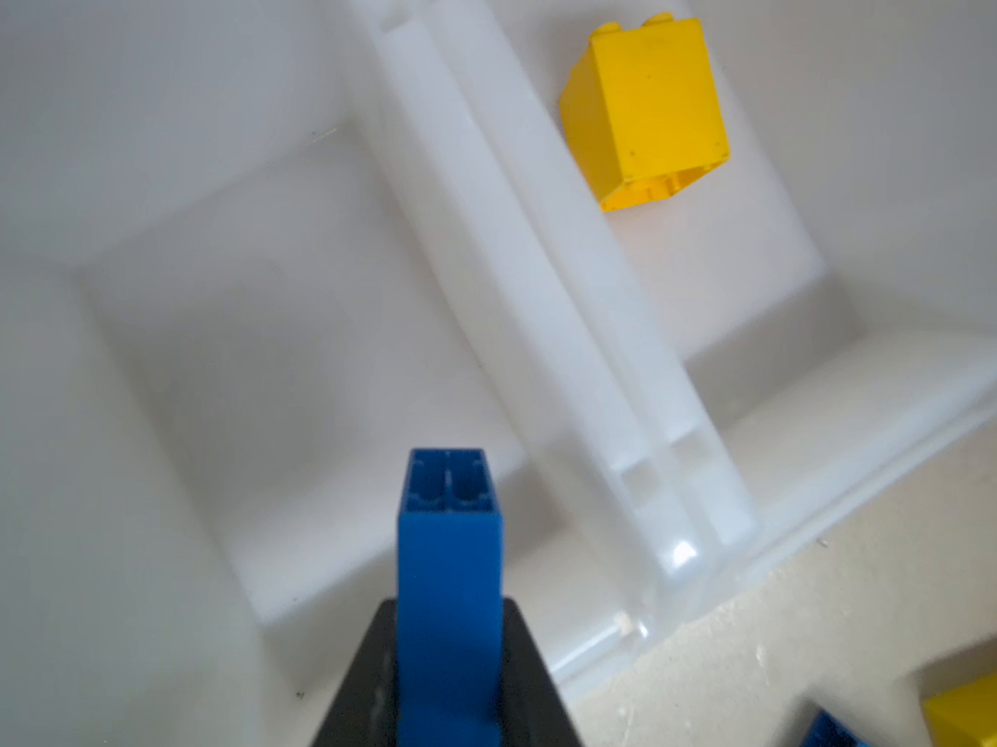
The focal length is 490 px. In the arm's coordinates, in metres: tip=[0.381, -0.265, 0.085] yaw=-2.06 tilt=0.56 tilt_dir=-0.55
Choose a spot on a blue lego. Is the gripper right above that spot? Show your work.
Blue lego: pixel (449, 532)
Spot straight below the gripper: (450, 634)
Offset right in the picture ≈ -0.001 m
Offset up in the picture ≈ 0.025 m
Picture right, in the arm's axes = (cos(yaw), sin(yaw)) = (cos(-2.06), sin(-2.06)) = (-0.470, -0.883)
Picture up, in the arm's axes = (-sin(yaw), cos(yaw)) = (0.883, -0.470)
Move = offset right · picture right + offset up · picture up = -0.001 · (-0.470, -0.883) + 0.025 · (0.883, -0.470) = (0.023, -0.011) m
Goal = tip + move = (0.381, -0.265) + (0.023, -0.011) = (0.404, -0.276) m
Distance to move = √(0.023² + (-0.011)²) = 0.025 m
Lined up (within 0.02 m)? 0.025 ≥ 0.02, so no
